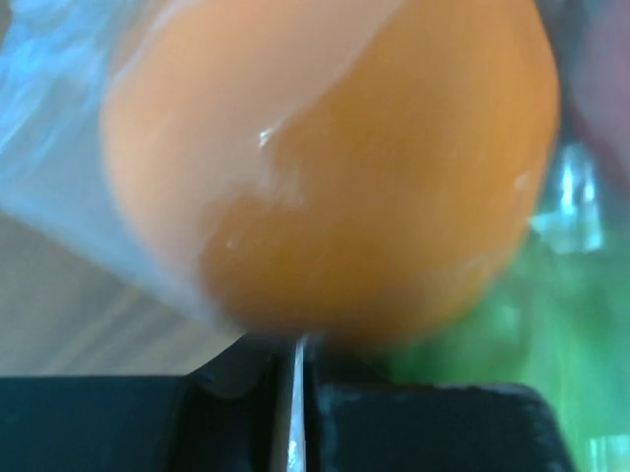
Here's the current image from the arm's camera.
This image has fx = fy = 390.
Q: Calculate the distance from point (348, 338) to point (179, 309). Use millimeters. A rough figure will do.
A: Just about 109 mm.
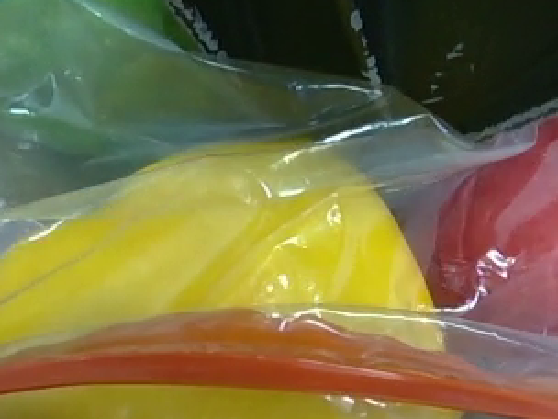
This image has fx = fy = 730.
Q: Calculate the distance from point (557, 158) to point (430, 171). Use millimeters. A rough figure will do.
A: Just about 27 mm.
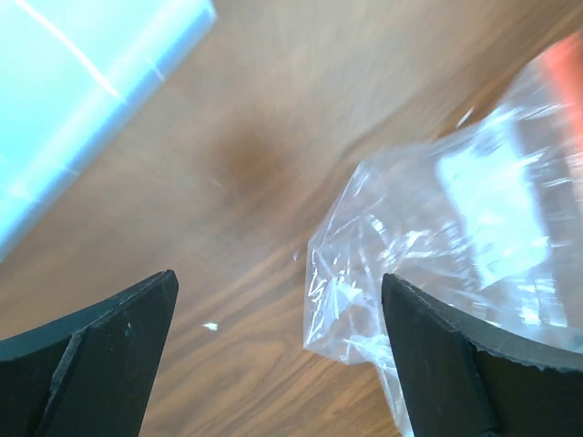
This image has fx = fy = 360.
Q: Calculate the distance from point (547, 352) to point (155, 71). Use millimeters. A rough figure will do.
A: Just about 224 mm.
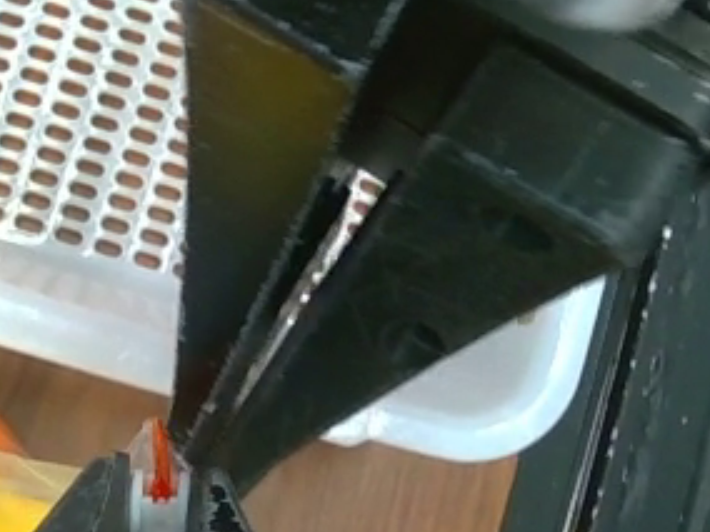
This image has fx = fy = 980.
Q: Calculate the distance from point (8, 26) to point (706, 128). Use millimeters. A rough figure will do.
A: Just about 335 mm.
